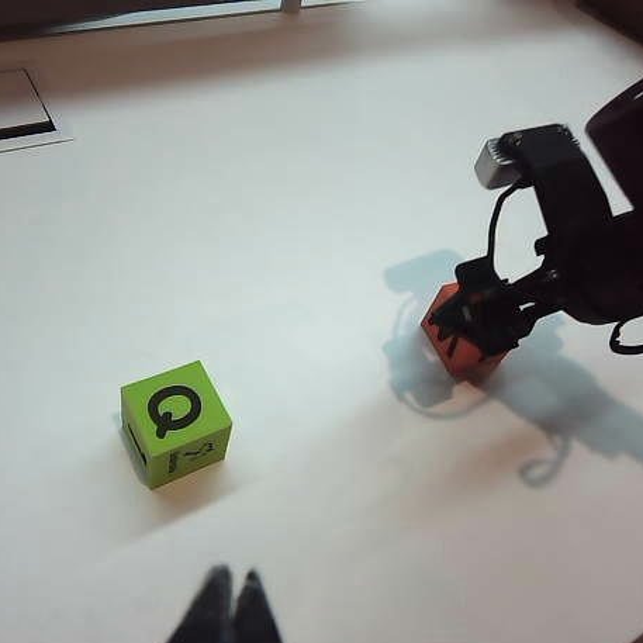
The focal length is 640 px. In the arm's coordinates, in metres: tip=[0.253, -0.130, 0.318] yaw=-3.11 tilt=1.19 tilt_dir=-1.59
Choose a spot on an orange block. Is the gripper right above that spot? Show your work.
Orange block: pixel (456, 339)
Spot straight below the gripper: below the picture
Offset right in the picture ≈ 0.161 m
Offset up in the picture ≈ 0.273 m
Picture right, in the arm's axes = (cos(yaw), sin(yaw)) = (cos(-3.11), sin(-3.11)) = (-1.000, -0.032)
Picture up, in the arm's axes = (-sin(yaw), cos(yaw)) = (0.032, -1.000)
Move = offset right × picture right + offset up × picture up = 0.161 × (-1.000, -0.032) + 0.273 × (0.032, -1.000) = (-0.152, -0.278) m
Goal = tip + move = (0.253, -0.130) + (-0.152, -0.278) = (0.101, -0.408) m
Distance to move = √((-0.152)² + (-0.278)²) = 0.317 m
Lined up (within 0.02 m)? 0.317 ≥ 0.02, so no
